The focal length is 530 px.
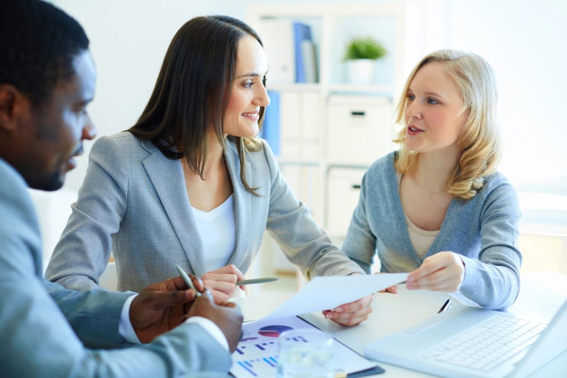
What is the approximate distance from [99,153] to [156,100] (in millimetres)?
246

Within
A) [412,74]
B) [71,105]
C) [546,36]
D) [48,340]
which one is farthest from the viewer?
[546,36]

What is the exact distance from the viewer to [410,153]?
1.80m

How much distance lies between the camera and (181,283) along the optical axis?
103 cm

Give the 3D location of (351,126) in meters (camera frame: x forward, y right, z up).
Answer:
(3.14, 0.40, 0.37)

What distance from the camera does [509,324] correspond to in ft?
3.85

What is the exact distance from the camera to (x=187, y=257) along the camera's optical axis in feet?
4.59

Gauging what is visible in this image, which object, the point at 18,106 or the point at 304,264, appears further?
the point at 304,264

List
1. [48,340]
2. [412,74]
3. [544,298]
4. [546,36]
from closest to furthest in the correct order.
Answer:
1. [48,340]
2. [544,298]
3. [412,74]
4. [546,36]

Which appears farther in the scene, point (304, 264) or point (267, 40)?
point (267, 40)

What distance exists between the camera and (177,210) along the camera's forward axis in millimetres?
1395

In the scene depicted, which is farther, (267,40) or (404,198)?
(267,40)

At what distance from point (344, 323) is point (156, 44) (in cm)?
334

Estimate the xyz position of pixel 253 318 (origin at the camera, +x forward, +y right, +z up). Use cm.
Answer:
(121, -7, -29)

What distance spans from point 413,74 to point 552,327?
104 cm

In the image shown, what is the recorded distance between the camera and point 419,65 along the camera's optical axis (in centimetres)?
172

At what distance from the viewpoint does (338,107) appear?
124 inches

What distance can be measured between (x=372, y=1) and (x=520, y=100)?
1.07 meters

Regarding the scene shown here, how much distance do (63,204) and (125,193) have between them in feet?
5.37

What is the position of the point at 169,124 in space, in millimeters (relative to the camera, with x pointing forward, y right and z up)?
(1479, -318, 179)

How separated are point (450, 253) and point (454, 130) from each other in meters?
0.63

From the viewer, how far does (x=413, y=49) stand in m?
3.20

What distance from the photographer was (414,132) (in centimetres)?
167
